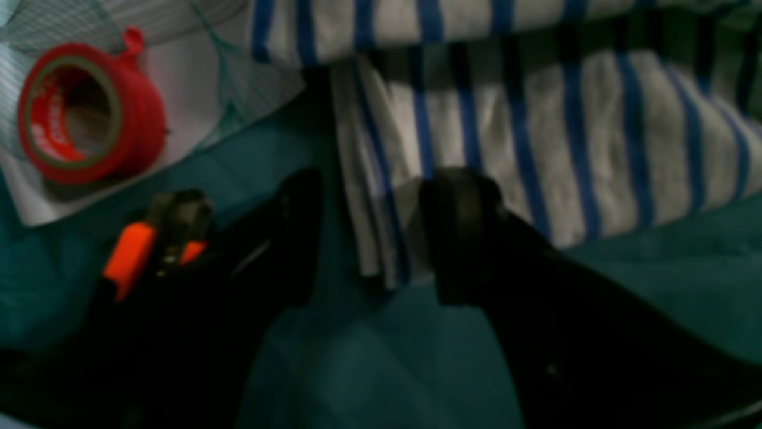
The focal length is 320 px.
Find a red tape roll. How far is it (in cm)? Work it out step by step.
Pixel: (78, 78)
Edge pixels: (71, 43), (105, 178)
Apparent span = √((105 − 71)² + (178 − 43)²) = 139 px
True span ≈ 4.6 cm
Distance = focal length × true span / apparent span = 320 × 4.6 / 139 = 10.6 cm
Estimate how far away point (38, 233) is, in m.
0.130
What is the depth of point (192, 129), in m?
0.125
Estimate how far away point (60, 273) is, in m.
0.132
